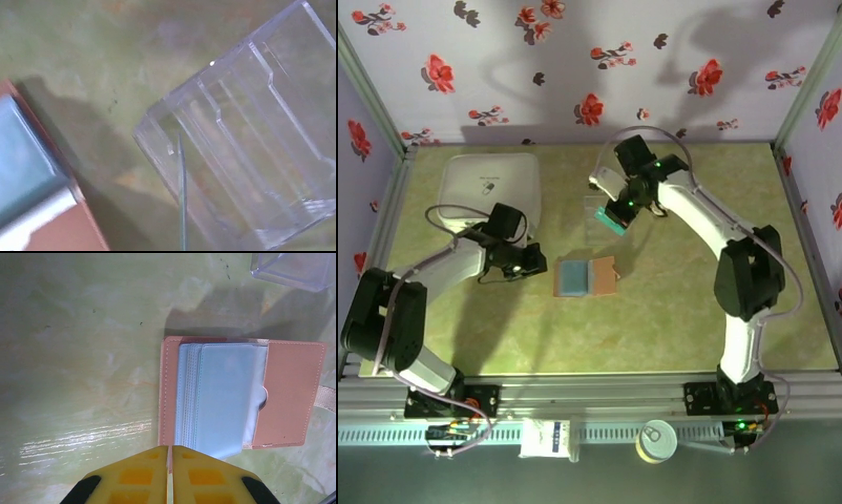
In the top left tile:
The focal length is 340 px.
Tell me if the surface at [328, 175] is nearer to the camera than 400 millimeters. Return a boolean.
True

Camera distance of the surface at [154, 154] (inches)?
Estimated at 9.1 inches.

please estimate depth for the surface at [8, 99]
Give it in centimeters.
Somewhere near 23.0 centimeters.

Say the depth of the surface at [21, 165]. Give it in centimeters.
22.0 centimeters or so.

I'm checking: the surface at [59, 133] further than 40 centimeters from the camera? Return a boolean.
False

